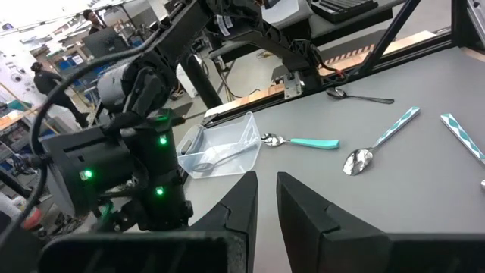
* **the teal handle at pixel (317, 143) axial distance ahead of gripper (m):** 0.381
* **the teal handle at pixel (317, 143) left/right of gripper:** right
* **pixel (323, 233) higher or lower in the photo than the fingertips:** lower
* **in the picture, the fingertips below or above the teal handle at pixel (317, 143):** below
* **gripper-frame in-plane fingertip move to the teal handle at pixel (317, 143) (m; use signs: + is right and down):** 0.139, 0.129
